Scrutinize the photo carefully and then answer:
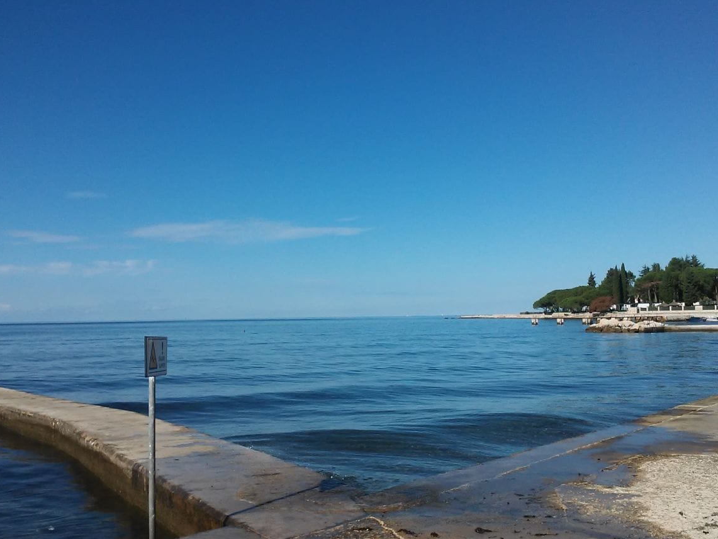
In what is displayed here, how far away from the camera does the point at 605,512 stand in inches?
234

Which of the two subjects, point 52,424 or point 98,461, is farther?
point 52,424

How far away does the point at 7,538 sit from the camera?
7176 mm

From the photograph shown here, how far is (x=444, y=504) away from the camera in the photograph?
20.9 feet

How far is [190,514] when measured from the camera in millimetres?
6493

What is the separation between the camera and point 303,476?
746cm

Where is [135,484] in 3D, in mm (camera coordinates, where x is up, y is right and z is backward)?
(-2828, -2936, -7997)

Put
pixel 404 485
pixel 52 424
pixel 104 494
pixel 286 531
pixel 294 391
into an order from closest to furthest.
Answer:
1. pixel 286 531
2. pixel 404 485
3. pixel 104 494
4. pixel 52 424
5. pixel 294 391

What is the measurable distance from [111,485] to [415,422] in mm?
7984

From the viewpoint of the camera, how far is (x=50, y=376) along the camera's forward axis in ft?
94.4

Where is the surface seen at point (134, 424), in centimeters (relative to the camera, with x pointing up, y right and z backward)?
(-286, -413, -1120)

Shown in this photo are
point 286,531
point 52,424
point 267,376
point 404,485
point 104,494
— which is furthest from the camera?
point 267,376

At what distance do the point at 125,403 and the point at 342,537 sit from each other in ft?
51.2

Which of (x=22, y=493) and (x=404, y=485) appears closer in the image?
(x=404, y=485)

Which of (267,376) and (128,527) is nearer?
(128,527)

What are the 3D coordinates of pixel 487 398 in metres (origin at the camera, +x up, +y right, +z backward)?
(-4.15, 4.11, -19.46)

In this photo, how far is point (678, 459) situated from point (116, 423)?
938 cm

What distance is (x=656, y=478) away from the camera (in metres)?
7.26

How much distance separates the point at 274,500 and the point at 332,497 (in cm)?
62

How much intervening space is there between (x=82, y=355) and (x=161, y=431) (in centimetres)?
3953

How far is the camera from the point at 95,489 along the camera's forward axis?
29.5 feet

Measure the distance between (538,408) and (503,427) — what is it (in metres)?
3.42

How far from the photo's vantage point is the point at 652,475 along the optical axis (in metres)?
7.42
